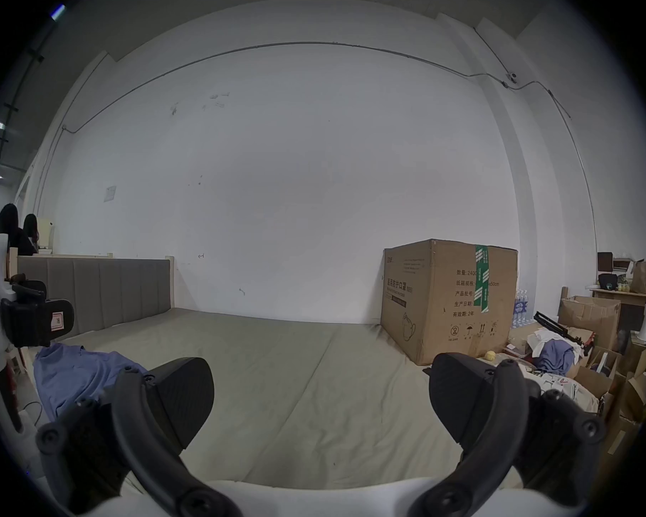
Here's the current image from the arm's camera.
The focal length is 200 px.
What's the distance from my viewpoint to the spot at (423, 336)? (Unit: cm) 68.0
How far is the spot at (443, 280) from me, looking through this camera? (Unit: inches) 26.7
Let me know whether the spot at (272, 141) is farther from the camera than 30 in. yep
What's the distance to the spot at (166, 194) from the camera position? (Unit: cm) 127.1
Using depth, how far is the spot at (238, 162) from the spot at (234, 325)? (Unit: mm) 1119
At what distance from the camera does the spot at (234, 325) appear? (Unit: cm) 103.5
